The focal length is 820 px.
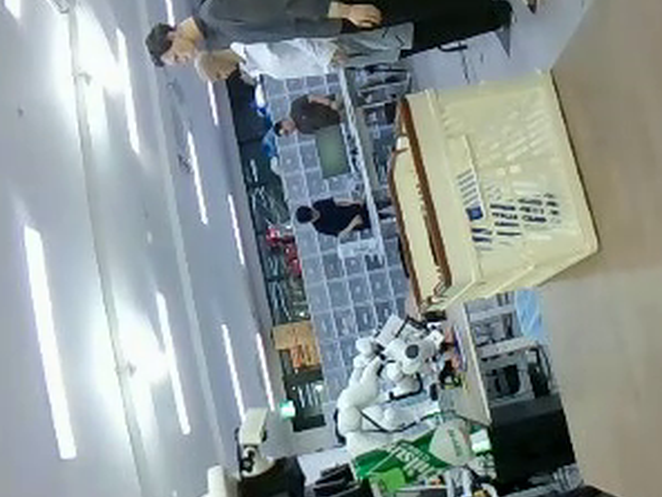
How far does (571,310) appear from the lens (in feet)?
4.296

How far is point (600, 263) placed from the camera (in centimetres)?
111.3

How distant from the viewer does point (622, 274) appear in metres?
1.048

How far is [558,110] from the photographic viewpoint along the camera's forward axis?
1.084 metres

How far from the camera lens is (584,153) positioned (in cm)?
107.9

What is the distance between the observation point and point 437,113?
1047 millimetres

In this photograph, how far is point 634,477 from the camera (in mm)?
1126

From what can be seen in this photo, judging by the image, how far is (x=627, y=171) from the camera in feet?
3.147

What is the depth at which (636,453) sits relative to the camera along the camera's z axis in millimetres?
1103
